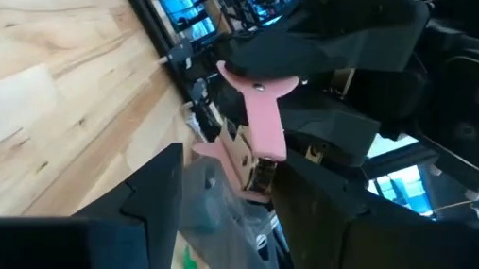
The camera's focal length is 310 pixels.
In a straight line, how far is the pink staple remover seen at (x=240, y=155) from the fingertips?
0.7cm
